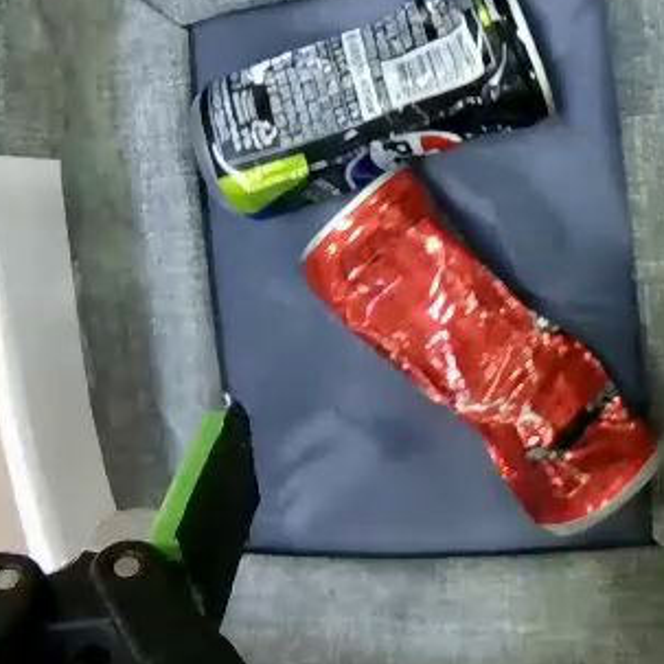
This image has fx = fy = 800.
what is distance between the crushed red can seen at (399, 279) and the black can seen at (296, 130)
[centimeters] 6 centimeters
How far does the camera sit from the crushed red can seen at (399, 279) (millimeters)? 246 millimeters
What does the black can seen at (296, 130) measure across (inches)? 2 inches
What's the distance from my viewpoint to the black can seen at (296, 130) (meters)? 0.25 meters
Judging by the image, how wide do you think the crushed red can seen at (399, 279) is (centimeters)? 4 centimeters
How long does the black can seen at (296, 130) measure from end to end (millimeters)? 111 millimeters
